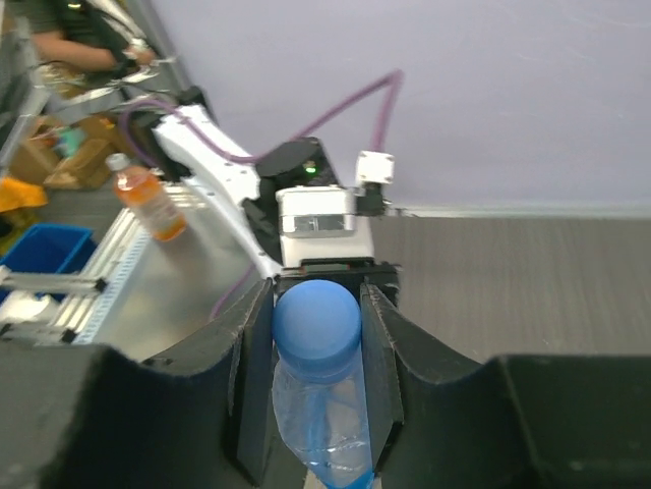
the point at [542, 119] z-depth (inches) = 25.3
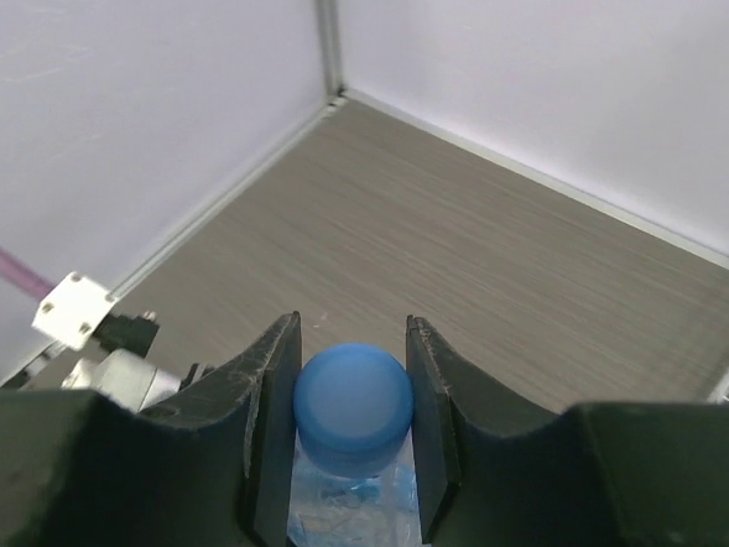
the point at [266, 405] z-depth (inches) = 3.5
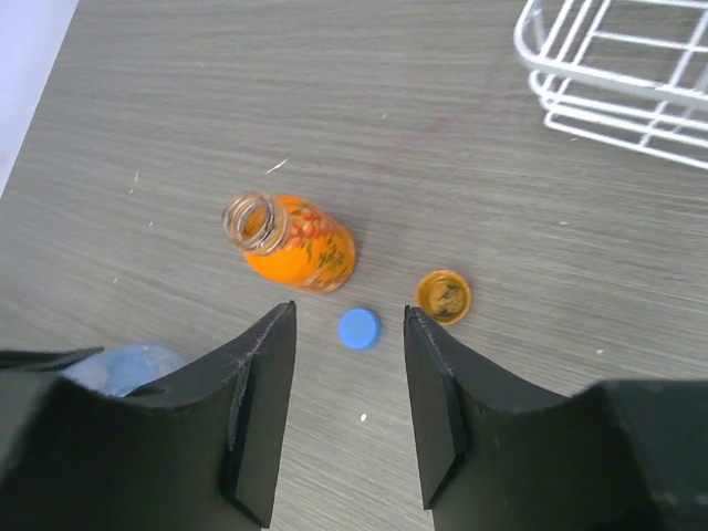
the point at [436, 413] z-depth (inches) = 3.6
